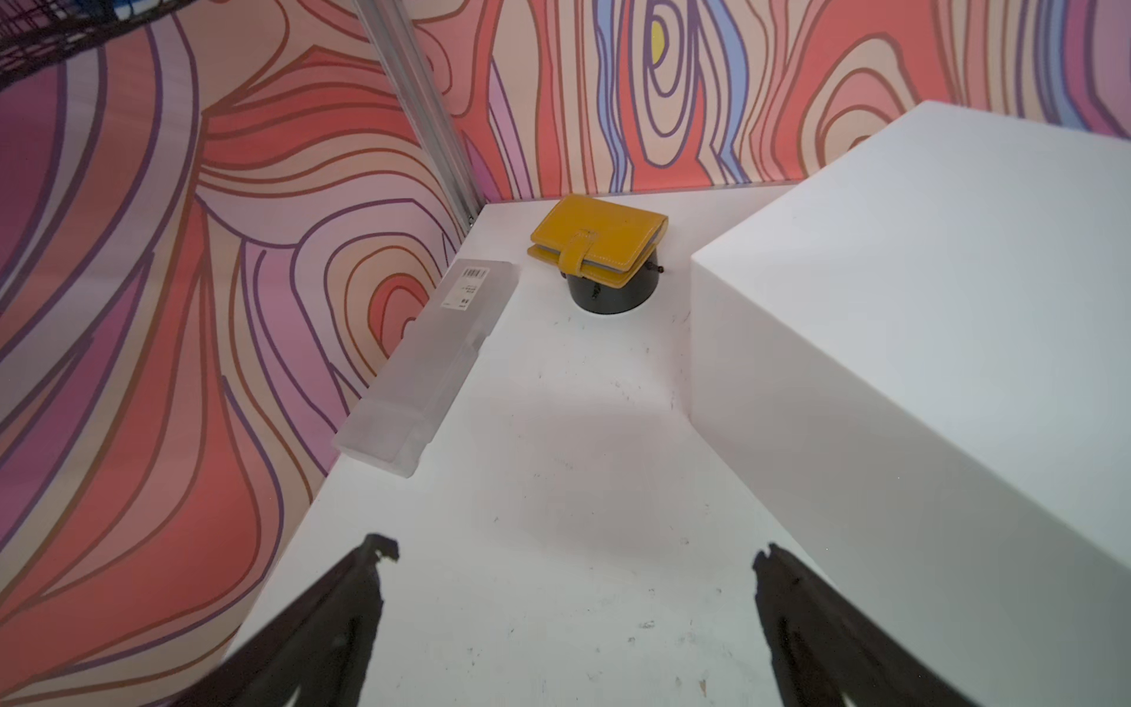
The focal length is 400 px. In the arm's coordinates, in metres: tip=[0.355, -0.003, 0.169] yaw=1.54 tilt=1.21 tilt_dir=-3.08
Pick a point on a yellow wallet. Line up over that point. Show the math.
Yellow wallet: pixel (597, 242)
Spot straight below the gripper: (633, 657)
Offset right in the image: about 0.005 m, ignoring height (the point only appears left of the landing spot because of the viewpoint)
Offset up in the image: about 0.258 m
Image right, in the arm's axes = (cos(yaw), sin(yaw)) = (cos(1.54), sin(1.54)) = (0.031, 1.000)
Image up, in the arm's axes = (-sin(yaw), cos(yaw)) = (-1.000, 0.031)
Move = offset right * image right + offset up * image up = 0.005 * (0.031, 1.000) + 0.258 * (-1.000, 0.031) = (-0.258, 0.013) m
Target = tip + move = (0.355, -0.003) + (-0.258, 0.013) = (0.097, 0.010) m
Distance to move = sqrt((-0.258)^2 + 0.013^2) = 0.258 m
Lined up before moving (within 0.02 m)? 0.258 >= 0.02, so no
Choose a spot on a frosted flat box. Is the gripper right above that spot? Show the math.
Frosted flat box: pixel (429, 361)
Spot straight below the gripper: (633, 657)
Offset right in the image: about -0.155 m
Offset up in the image: about 0.199 m
Image right, in the arm's axes = (cos(yaw), sin(yaw)) = (cos(1.54), sin(1.54)) = (0.031, 1.000)
Image up, in the arm's axes = (-sin(yaw), cos(yaw)) = (-1.000, 0.031)
Move = offset right * image right + offset up * image up = -0.155 * (0.031, 1.000) + 0.199 * (-1.000, 0.031) = (-0.204, -0.149) m
Target = tip + move = (0.355, -0.003) + (-0.204, -0.149) = (0.151, -0.152) m
Distance to move = sqrt((-0.204)^2 + (-0.149)^2) = 0.253 m
Lined up (within 0.02 m)? 0.253 >= 0.02, so no
